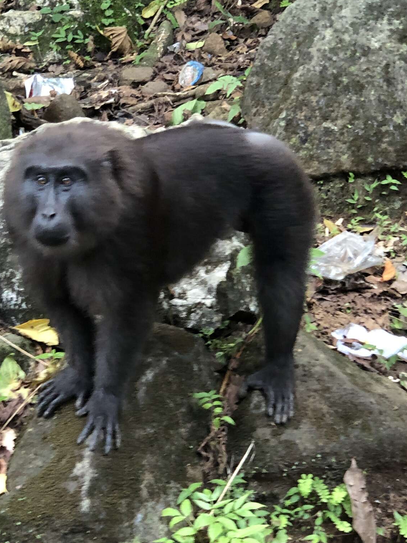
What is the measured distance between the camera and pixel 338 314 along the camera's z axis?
5.26m

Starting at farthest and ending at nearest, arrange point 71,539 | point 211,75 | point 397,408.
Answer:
point 211,75
point 397,408
point 71,539

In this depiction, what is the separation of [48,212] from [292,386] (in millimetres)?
1917

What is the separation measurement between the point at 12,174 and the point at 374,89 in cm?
392

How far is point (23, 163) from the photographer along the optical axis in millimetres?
3097

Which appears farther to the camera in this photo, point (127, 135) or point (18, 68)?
point (18, 68)

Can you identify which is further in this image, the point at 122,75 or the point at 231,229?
the point at 122,75

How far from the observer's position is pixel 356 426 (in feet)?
12.9

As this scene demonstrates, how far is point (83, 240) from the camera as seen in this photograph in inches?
125

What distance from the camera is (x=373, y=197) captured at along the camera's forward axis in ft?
20.1

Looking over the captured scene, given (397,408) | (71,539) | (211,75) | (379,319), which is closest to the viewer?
(71,539)

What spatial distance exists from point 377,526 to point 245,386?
3.49 feet

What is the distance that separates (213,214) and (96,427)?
4.54ft

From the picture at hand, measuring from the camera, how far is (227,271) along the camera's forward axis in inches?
186

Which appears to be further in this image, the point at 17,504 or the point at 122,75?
the point at 122,75

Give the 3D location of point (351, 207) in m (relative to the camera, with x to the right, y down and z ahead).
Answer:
(1.38, -0.60, 6.15)

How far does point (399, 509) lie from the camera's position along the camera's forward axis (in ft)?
12.6

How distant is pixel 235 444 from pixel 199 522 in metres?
0.84

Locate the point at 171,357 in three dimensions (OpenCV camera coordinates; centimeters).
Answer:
(-20, 53, 405)

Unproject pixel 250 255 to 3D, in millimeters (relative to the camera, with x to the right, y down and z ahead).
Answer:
(307, -104, 4336)

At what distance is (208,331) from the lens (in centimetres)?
467

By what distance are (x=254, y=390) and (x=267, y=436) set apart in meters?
0.31

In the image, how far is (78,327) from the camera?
12.3 feet
